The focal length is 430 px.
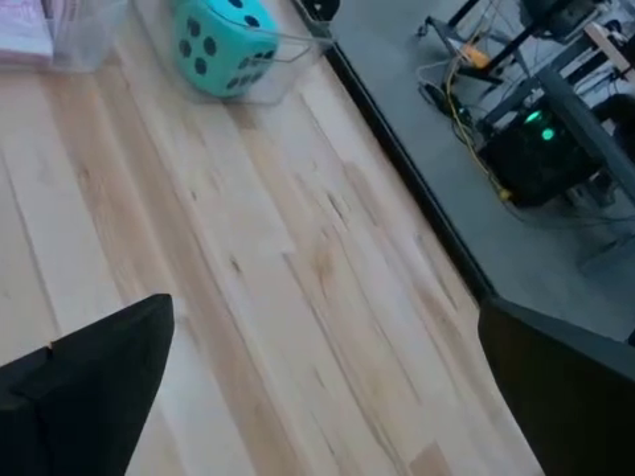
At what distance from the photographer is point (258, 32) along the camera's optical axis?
1.365 feet

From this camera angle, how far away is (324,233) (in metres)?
0.462

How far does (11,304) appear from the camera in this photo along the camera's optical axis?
26.2 cm

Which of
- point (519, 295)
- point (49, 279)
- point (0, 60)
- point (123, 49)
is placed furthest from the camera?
point (519, 295)

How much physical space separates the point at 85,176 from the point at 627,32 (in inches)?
127.97

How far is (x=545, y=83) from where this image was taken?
109.57 inches

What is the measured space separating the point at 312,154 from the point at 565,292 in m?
2.634

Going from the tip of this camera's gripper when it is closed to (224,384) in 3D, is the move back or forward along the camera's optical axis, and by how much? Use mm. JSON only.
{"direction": "forward", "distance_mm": 208}

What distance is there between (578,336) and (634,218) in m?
3.740

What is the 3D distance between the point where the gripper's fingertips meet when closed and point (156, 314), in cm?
4.2

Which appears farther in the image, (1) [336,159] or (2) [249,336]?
(1) [336,159]

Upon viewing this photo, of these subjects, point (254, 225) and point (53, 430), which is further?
point (254, 225)

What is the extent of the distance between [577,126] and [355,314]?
2.674 meters

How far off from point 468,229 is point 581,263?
110.4 centimetres

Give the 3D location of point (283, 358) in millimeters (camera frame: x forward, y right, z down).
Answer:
(357, -29, 101)

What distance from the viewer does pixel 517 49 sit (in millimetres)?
3361

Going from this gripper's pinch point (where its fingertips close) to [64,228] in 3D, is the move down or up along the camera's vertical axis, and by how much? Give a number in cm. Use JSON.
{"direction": "up", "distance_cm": 2.7}

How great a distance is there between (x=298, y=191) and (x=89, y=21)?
24.8 centimetres

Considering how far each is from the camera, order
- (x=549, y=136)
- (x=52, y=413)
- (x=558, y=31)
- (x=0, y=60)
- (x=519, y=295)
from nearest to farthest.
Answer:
(x=52, y=413)
(x=0, y=60)
(x=519, y=295)
(x=549, y=136)
(x=558, y=31)

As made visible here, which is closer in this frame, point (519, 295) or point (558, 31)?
point (519, 295)

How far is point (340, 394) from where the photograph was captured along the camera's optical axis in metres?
0.373

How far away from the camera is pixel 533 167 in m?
2.746

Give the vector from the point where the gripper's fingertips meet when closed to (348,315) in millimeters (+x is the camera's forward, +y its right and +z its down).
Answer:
(314, 27, 56)

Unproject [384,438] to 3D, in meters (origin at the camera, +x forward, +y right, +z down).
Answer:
(0.375, 0.057, 0.174)

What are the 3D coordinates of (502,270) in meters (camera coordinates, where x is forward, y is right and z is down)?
(2.378, 0.987, 0.175)

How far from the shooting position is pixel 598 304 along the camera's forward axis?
2824mm

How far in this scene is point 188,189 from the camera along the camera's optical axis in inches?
15.24
